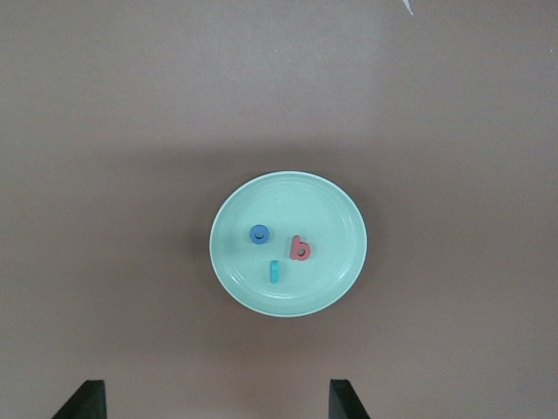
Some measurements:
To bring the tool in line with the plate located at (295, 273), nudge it right.
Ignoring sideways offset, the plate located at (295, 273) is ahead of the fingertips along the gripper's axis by 13.9 inches.
